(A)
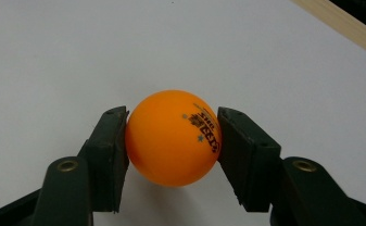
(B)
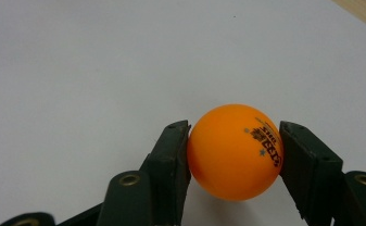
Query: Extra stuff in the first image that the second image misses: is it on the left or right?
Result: right
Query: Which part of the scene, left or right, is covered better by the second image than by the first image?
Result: left
